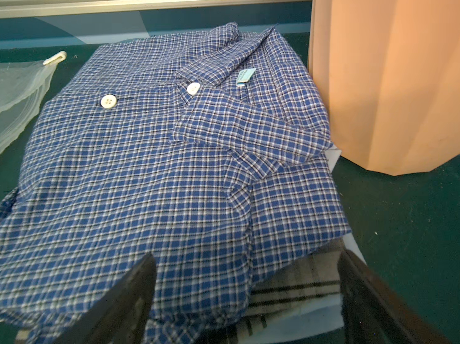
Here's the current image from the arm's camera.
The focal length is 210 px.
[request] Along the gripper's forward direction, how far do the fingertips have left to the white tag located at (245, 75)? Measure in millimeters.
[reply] 168 mm
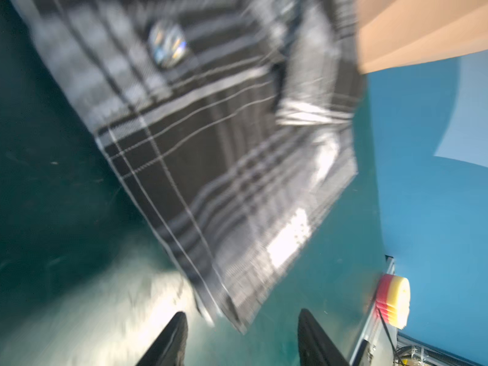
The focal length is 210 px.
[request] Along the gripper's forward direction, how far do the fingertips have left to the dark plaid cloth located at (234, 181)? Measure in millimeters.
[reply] 54 mm
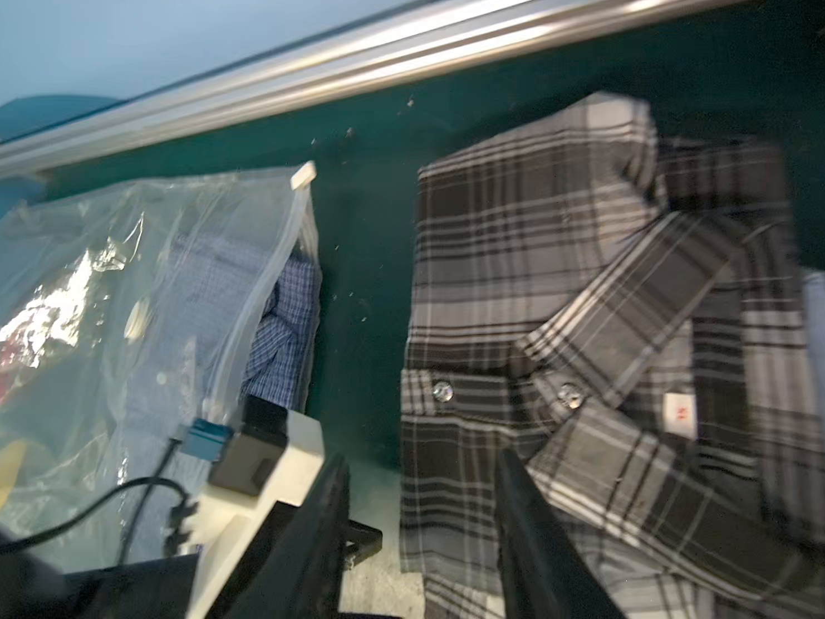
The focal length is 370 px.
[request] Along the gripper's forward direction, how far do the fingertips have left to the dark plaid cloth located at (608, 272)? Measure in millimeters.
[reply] 146 mm
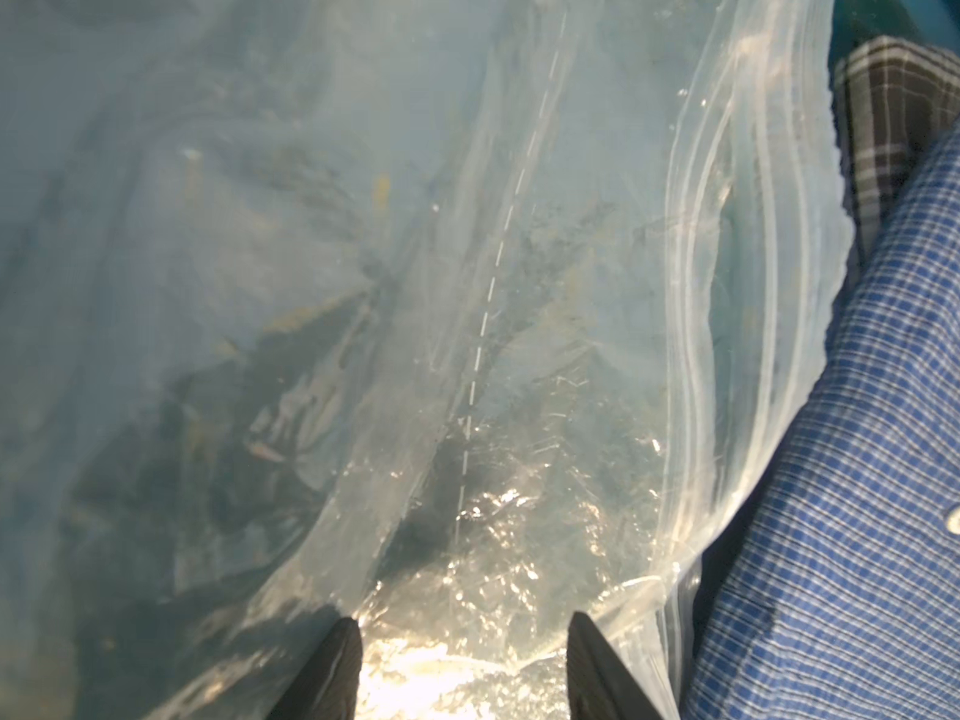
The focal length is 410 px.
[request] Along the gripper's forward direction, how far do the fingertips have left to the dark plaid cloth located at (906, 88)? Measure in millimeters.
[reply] 137 mm
